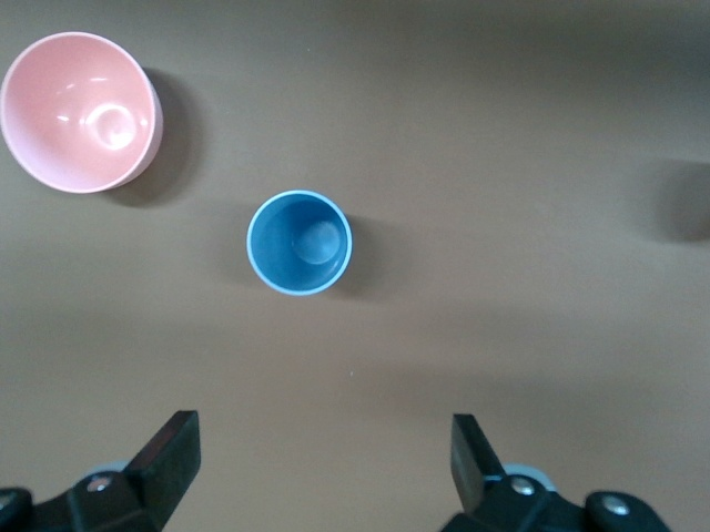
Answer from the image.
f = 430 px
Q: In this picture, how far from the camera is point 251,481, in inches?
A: approximately 17.9 inches
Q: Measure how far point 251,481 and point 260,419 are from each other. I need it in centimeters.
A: approximately 7.1 centimeters
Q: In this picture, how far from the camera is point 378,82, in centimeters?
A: approximately 41.4 centimeters
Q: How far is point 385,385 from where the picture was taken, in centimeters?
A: approximately 44.2 centimeters
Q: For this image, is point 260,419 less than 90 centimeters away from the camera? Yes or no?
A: yes
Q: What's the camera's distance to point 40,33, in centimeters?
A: approximately 41.6 centimeters
